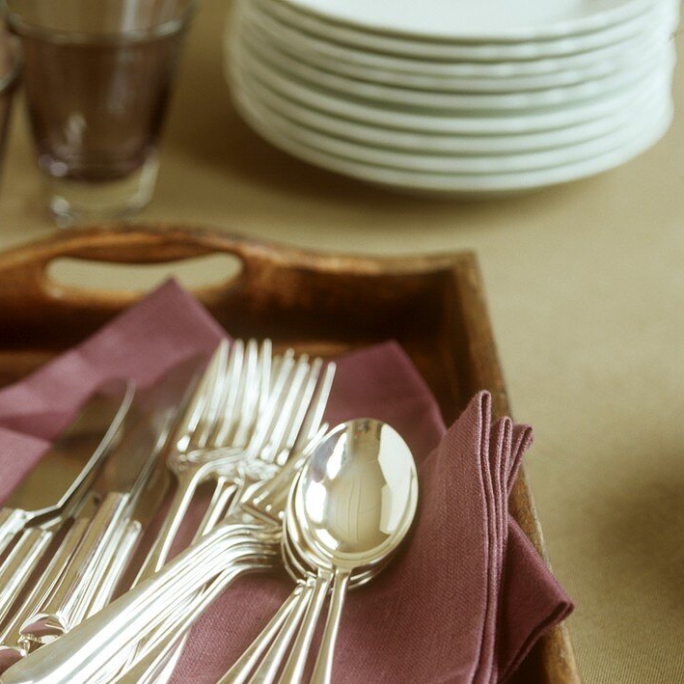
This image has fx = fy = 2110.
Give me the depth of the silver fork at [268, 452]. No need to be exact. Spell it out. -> thirty-two inches
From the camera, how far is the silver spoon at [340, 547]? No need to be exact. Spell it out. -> twenty-nine inches
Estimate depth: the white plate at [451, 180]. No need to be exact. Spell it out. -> forty inches
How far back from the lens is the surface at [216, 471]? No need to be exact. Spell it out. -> thirty-two inches
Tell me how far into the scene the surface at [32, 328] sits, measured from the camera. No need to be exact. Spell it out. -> thirty-six inches
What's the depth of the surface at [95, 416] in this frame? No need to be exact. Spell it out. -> thirty-three inches
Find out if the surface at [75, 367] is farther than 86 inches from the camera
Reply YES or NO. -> NO
